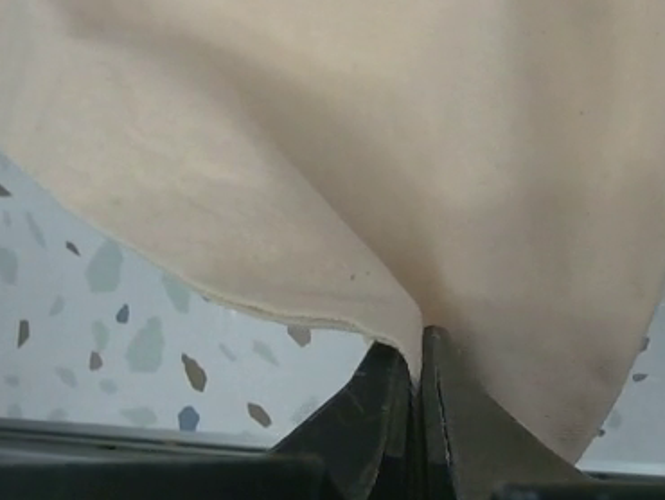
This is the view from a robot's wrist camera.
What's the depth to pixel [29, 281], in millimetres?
It's 387 mm away.
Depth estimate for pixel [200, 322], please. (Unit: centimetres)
That's 33.6 cm.
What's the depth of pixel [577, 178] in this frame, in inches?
Roughly 7.4 in.
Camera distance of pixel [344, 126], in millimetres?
Looks like 202 mm.
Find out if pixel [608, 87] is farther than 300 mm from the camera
No.
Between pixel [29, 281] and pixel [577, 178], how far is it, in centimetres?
Roughly 30.1 cm in a straight line.
